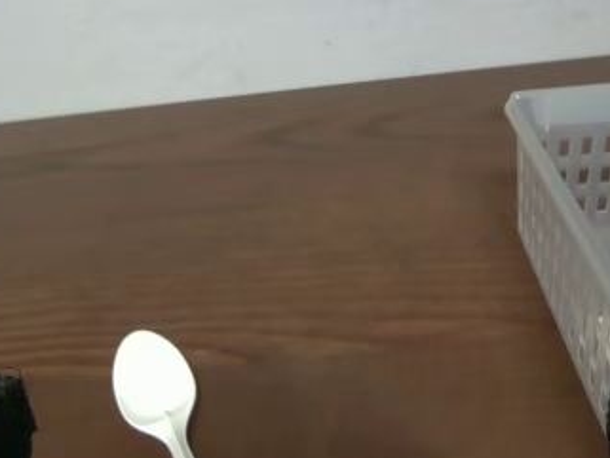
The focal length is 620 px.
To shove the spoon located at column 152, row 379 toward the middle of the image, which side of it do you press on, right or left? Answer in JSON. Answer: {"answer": "left"}
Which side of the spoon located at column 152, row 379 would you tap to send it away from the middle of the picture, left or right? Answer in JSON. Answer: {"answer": "right"}
